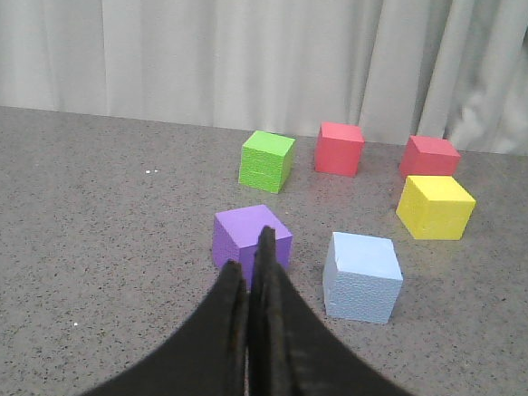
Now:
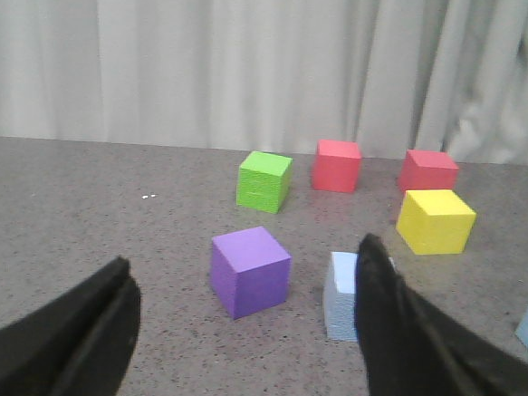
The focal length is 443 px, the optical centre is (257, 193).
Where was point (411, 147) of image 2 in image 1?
[414, 133]
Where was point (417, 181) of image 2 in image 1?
[419, 167]
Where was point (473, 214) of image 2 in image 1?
[473, 201]
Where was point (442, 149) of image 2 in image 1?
[444, 137]
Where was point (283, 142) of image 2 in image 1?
[286, 124]
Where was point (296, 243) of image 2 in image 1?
[297, 223]
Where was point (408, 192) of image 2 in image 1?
[409, 177]
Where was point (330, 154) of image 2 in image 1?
[332, 137]
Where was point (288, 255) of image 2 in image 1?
[289, 234]
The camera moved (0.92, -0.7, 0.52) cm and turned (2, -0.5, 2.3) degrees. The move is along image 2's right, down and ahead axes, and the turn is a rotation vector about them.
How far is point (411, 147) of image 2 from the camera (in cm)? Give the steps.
Match in image 1: (414, 133)
Lens distortion: small
Corrected for the turn = (414, 133) rotated by (-2, 0.5, -2.3) degrees = (415, 142)
Parallax in y = 142 - 147 = -5 px, too small to triangulate
Estimated depth ≈ 81.0 cm
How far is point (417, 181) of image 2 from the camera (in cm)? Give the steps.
Match in image 1: (419, 167)
Lens distortion: small
Corrected for the turn = (419, 167) rotated by (-2, 0.5, -2.3) degrees = (422, 176)
Parallax in x = 422 - 417 = 5 px, too small to triangulate
Estimated depth ≈ 65.8 cm
